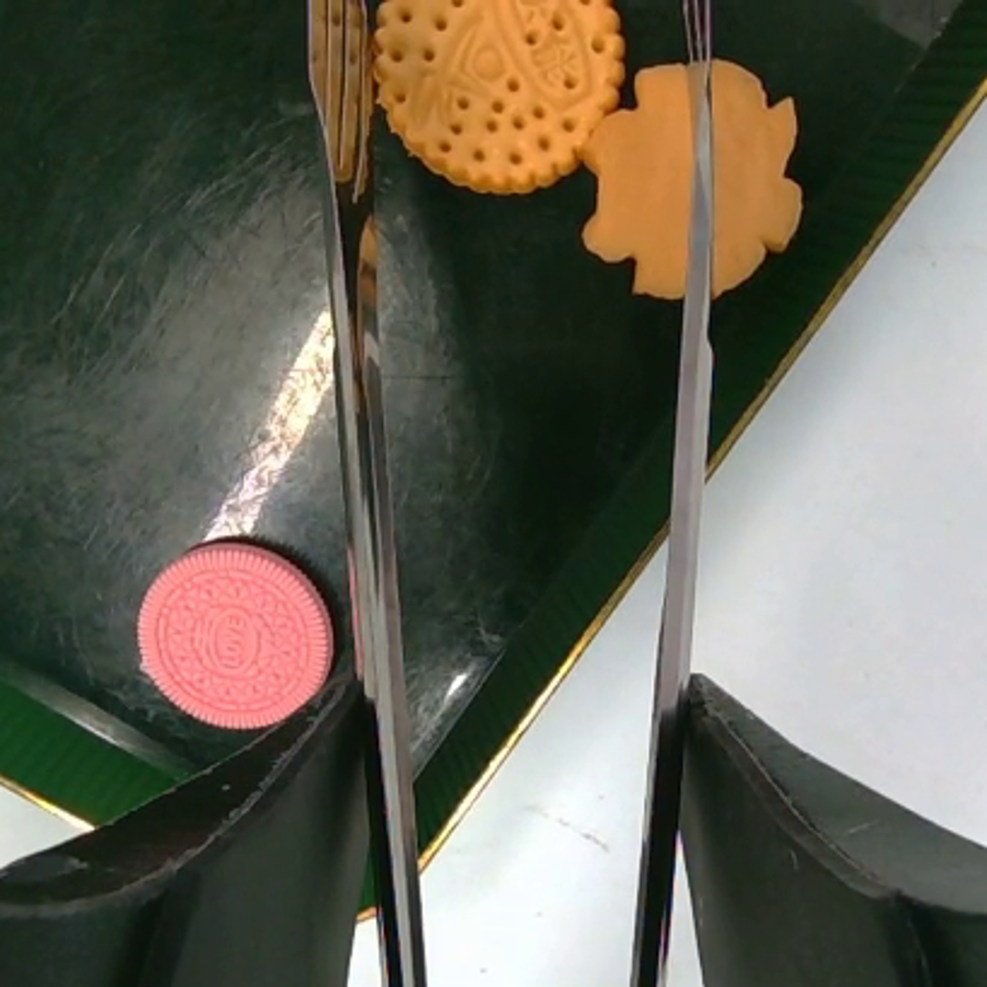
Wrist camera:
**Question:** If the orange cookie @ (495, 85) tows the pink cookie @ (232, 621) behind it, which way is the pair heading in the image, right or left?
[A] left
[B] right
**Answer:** B

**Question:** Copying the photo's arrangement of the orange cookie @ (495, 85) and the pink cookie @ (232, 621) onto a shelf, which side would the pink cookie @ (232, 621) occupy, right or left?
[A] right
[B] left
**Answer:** B

